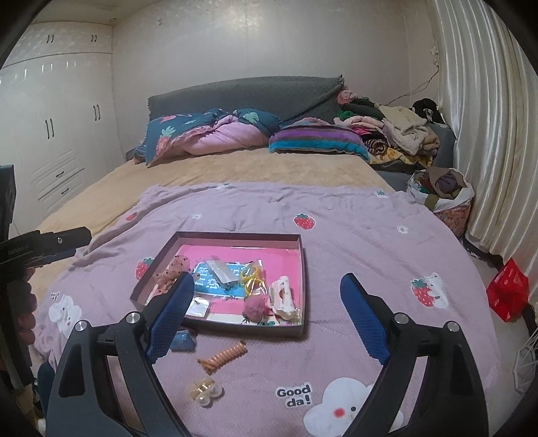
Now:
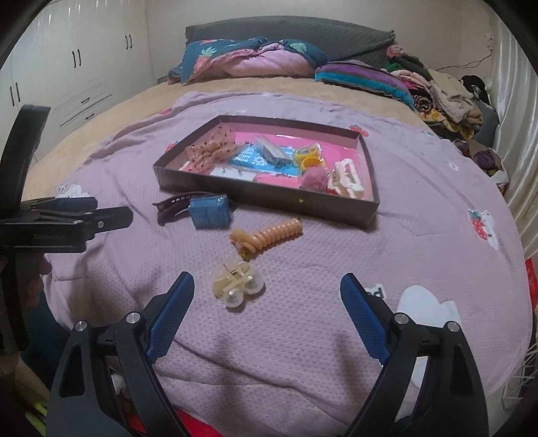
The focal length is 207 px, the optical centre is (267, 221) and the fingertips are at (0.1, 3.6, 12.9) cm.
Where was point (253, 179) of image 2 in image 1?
[207, 308]
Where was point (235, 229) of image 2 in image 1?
[198, 352]
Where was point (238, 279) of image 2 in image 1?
[204, 391]
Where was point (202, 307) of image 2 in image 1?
[186, 405]
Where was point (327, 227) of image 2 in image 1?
[266, 343]
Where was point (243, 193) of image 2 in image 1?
[201, 325]
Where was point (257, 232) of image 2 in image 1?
[213, 355]
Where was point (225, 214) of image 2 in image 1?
[189, 344]
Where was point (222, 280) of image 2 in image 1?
[194, 391]
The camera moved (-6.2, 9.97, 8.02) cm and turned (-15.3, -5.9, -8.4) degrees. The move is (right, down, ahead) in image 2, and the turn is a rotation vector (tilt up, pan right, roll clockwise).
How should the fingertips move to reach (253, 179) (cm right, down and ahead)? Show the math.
In image 1: (207, 308)
Lens distortion: too large to triangulate
Estimated depth: about 27.6 cm
Right of the camera = (x - centre x) * depth / focal length = (253 - 267) * 27.6 / 207 = -1.9 cm
Down from the camera = (y - centre y) * depth / focal length = (179 - 221) * 27.6 / 207 = -5.6 cm
Offset = (right, down, depth) - fingertips = (-1.9, -5.6, 27.6) - (0.1, 3.6, 12.9) = (-2.0, -9.2, 14.7) cm
Between the fingers? no
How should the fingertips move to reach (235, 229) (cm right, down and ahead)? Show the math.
In image 1: (198, 352)
Lens distortion: too large to triangulate
Estimated depth: about 20.9 cm
Right of the camera = (x - centre x) * depth / focal length = (235 - 267) * 20.9 / 207 = -3.2 cm
Down from the camera = (y - centre y) * depth / focal length = (229 - 221) * 20.9 / 207 = 0.8 cm
Offset = (right, down, depth) - fingertips = (-3.2, 0.8, 20.9) - (0.1, 3.6, 12.9) = (-3.3, -2.8, 8.0) cm
Between the fingers? no
